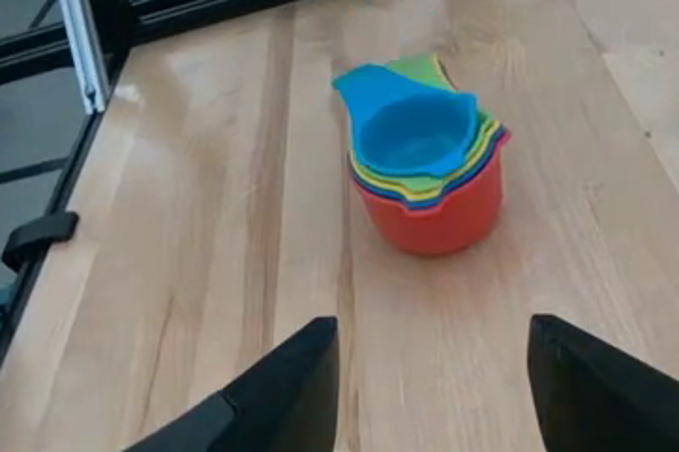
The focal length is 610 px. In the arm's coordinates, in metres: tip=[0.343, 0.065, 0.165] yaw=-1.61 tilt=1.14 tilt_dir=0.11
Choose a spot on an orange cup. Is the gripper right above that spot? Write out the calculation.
Orange cup: at (434, 231)
Where the gripper would land: below the image
Gap right in the image ≈ -0.021 m
Gap up in the image ≈ 0.156 m
Image right, in the arm's axes = (cos(yaw), sin(yaw)) = (cos(-1.61), sin(-1.61)) = (-0.039, -0.999)
Image up, in the arm's axes = (-sin(yaw), cos(yaw)) = (0.999, -0.039)
Move = gap right * image right + gap up * image up = -0.021 * (-0.039, -0.999) + 0.156 * (0.999, -0.039) = (0.157, 0.015) m
New position = tip + move = (0.343, 0.065) + (0.157, 0.015) = (0.500, 0.080) m
Distance to move = sqrt(0.157^2 + 0.015^2) = 0.158 m
Lined up (within 0.02 m)? 0.158 >= 0.02, so no
